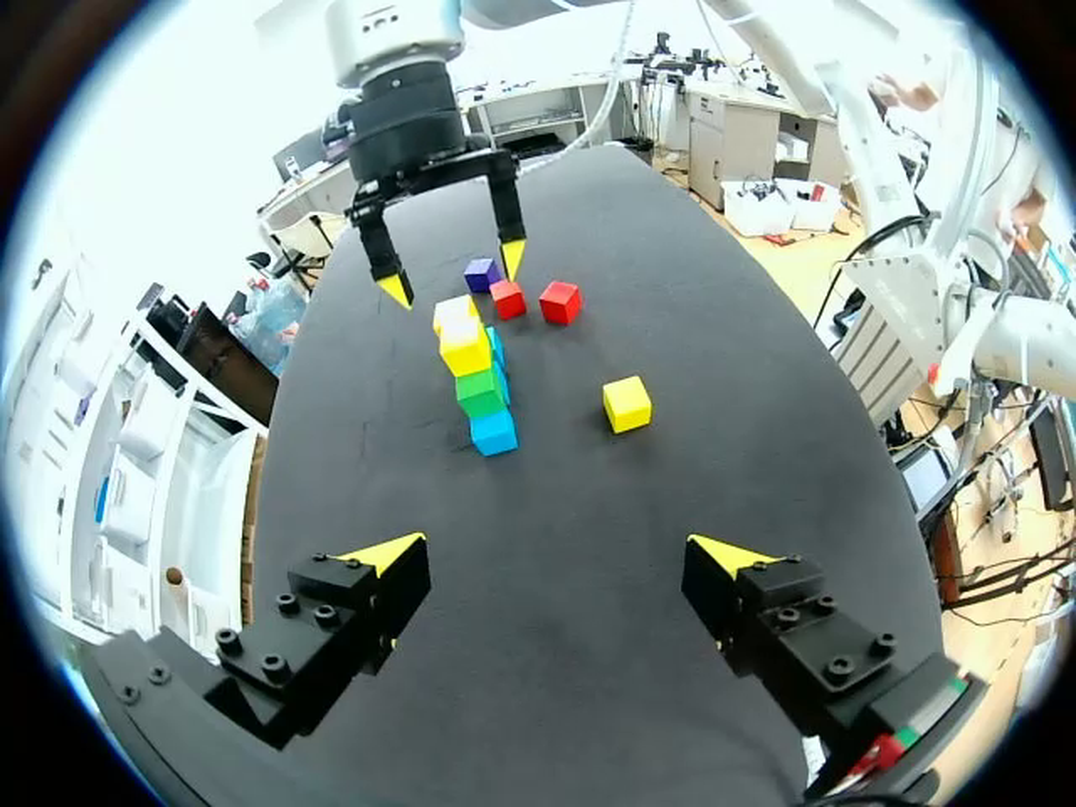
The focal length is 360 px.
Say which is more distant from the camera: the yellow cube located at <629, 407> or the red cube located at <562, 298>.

The red cube.

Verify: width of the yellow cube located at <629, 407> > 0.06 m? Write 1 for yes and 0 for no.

0

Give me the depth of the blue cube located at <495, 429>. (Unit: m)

0.276 m.

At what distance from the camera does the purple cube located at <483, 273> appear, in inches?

15.2 in.

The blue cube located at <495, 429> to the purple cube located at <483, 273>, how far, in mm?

211 mm.

